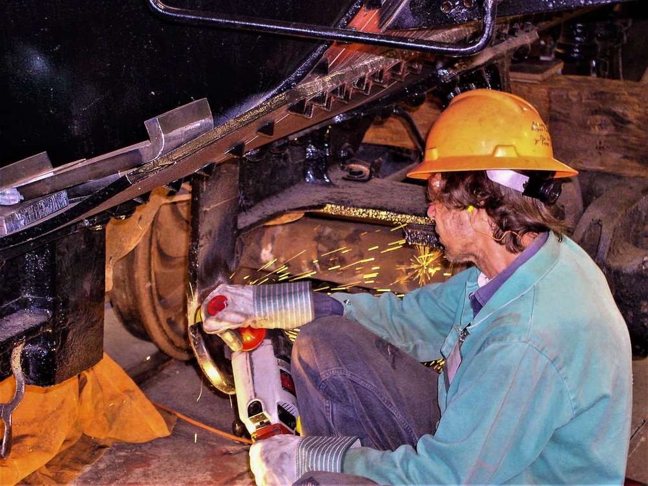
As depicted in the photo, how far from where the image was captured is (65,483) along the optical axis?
293cm

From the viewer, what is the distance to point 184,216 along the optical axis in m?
3.59

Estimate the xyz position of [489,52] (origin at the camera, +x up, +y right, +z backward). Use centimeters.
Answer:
(72, 62, -277)

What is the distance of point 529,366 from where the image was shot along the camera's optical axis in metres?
1.77

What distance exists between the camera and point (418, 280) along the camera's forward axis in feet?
10.5

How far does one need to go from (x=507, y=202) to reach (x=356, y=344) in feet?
2.38

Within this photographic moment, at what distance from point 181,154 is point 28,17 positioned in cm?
47

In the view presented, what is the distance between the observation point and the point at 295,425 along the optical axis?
2.62 meters

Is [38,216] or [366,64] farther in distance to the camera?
[366,64]

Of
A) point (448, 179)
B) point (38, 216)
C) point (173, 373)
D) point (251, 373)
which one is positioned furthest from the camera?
point (173, 373)

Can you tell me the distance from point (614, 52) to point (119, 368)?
11.0 ft

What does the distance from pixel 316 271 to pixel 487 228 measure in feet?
4.34

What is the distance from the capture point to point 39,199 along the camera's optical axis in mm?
1787

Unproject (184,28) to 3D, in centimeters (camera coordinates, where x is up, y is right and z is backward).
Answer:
(55, -36, -190)

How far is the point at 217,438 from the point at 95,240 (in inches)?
57.2

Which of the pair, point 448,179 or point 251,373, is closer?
point 448,179

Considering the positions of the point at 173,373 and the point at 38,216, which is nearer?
the point at 38,216

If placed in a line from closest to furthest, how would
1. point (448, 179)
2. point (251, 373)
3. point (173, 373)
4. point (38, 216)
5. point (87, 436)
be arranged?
point (38, 216), point (448, 179), point (251, 373), point (87, 436), point (173, 373)

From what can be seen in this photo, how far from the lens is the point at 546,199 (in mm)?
2066

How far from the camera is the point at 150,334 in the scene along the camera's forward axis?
3.64 m

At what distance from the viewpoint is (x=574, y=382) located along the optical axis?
180cm

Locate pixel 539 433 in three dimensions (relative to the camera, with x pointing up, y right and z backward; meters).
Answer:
(-0.47, 0.53, -1.82)

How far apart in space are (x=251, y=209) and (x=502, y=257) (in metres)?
1.20
